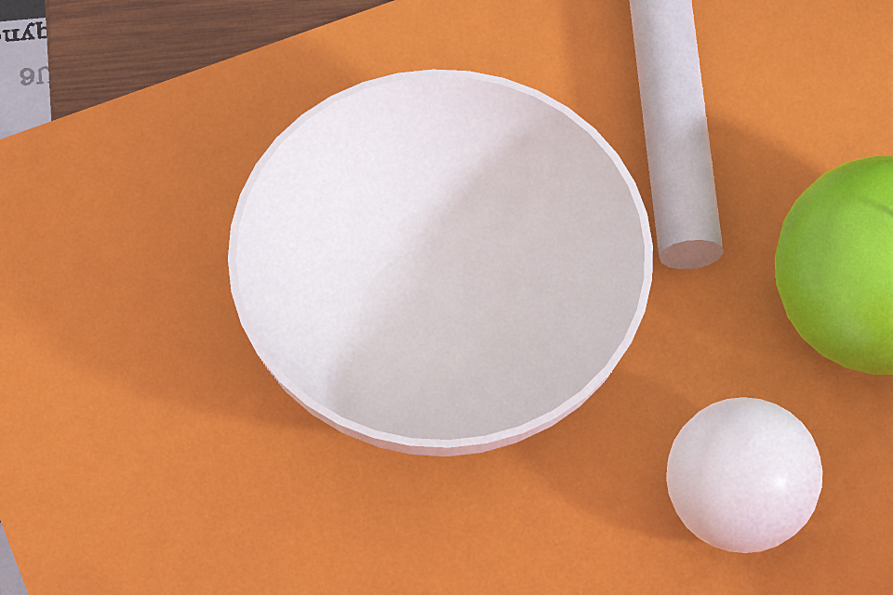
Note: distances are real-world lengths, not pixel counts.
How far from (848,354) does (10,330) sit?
0.32 metres

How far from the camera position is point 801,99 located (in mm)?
1178

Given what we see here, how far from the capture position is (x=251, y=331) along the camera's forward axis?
41.90 inches

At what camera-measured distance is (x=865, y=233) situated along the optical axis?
42.02 inches

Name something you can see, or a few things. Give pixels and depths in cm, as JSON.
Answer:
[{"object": "bowl", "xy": [440, 261], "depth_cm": 114.0}]

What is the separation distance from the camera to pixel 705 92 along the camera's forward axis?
1.18m

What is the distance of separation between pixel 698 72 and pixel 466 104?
0.10 m

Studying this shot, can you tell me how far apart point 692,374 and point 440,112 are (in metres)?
0.14

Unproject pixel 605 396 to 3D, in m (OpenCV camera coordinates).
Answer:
(0.060, 0.038, 1.119)

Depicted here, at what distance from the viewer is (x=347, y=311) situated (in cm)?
112.9

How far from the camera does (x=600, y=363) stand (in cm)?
108.7

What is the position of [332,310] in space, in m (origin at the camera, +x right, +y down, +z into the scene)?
(-0.044, 0.005, 1.128)

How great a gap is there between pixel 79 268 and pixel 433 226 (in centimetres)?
13.9

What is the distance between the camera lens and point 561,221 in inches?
44.48

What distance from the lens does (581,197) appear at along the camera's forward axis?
1121mm
